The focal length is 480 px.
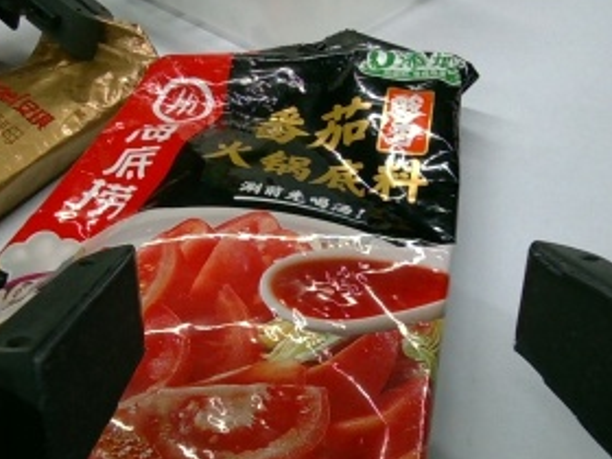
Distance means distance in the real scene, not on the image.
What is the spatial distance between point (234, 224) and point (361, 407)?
0.063 metres

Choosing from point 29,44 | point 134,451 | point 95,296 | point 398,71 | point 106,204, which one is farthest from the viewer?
point 29,44

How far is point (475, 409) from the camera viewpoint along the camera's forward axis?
0.134m

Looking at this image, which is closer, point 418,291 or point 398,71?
point 418,291

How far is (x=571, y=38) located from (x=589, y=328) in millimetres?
227

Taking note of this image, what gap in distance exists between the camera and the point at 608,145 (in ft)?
0.649

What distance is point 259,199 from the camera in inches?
5.83

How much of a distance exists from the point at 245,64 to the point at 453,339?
0.143 metres

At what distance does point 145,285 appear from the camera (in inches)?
5.13

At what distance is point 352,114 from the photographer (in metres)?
0.178

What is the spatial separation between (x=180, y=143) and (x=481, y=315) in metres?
0.122

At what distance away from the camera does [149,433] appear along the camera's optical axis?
103mm

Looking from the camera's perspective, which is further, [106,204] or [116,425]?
[106,204]

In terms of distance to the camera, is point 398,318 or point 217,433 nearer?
point 217,433

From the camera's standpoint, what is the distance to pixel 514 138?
206mm

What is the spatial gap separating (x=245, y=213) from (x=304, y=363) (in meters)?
0.051

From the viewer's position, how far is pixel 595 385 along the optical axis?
0.259ft

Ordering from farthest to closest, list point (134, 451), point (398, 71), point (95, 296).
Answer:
point (398, 71) → point (134, 451) → point (95, 296)

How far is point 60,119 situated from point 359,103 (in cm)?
13.9

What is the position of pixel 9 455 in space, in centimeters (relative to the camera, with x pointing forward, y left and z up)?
(5.6, 3.6, -2.8)

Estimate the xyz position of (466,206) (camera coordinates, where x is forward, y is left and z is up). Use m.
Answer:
(0.184, -0.061, 0.009)

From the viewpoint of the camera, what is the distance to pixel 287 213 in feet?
0.472

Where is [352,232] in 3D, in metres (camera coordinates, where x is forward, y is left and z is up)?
(0.139, -0.013, -0.001)
